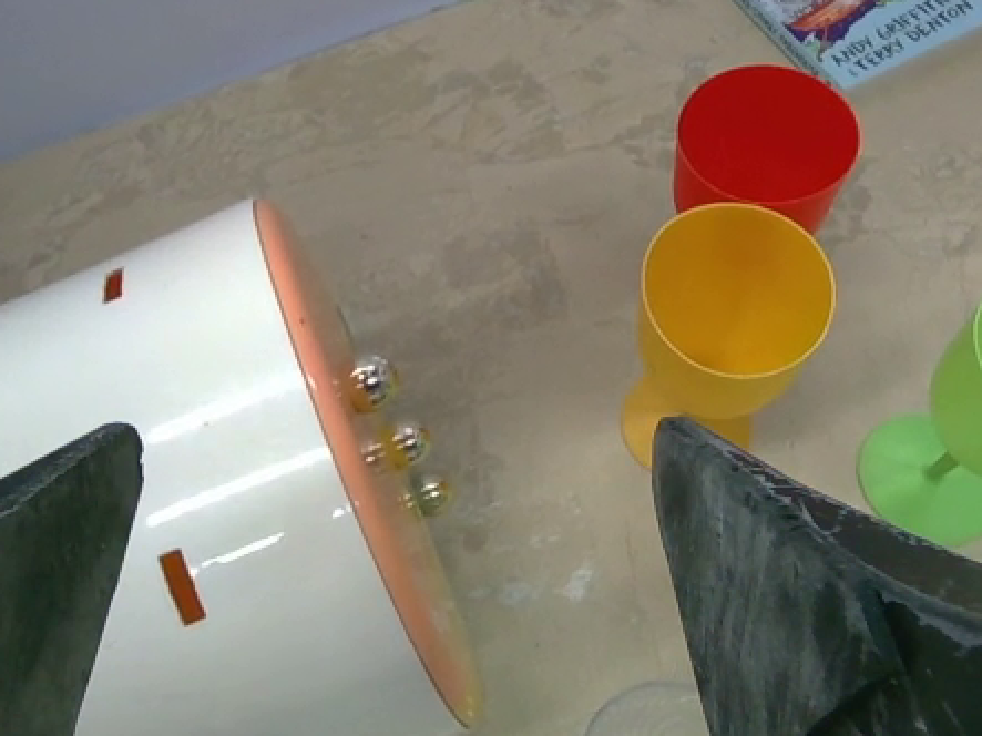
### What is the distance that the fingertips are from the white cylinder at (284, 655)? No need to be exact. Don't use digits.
fourteen centimetres

